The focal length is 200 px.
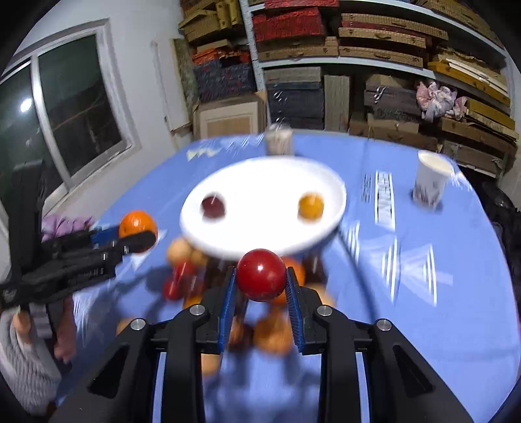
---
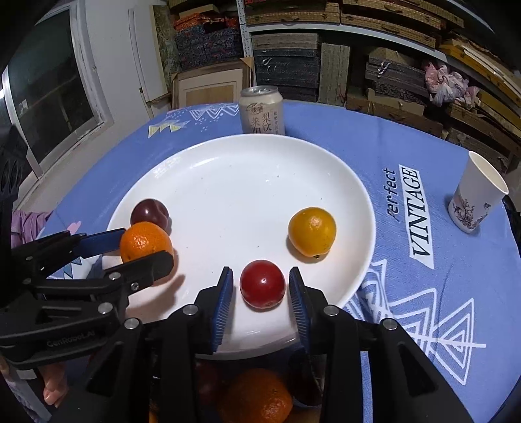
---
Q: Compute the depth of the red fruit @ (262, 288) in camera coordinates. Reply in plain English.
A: Depth: 0.11 m.
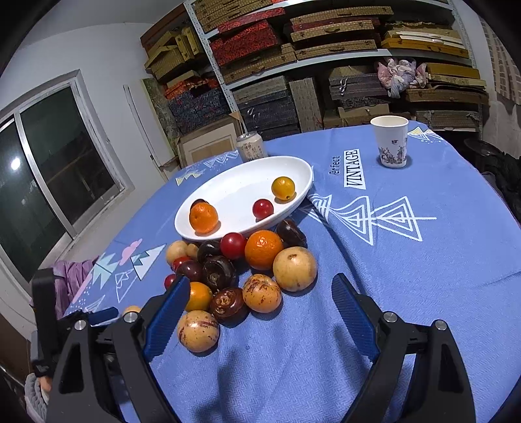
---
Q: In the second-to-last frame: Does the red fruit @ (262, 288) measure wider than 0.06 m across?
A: Nope
